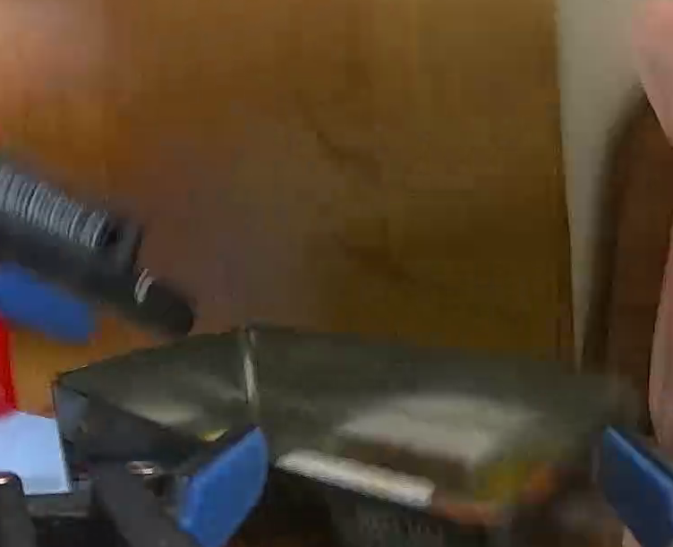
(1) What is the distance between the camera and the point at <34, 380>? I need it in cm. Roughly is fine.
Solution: 46 cm.
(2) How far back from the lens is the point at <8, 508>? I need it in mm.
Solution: 78 mm.
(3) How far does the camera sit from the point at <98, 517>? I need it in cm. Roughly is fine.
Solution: 8 cm.
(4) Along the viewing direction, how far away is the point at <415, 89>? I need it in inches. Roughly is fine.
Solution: 14 in.
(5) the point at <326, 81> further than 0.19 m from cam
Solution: Yes.
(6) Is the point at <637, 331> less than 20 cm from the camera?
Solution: No.
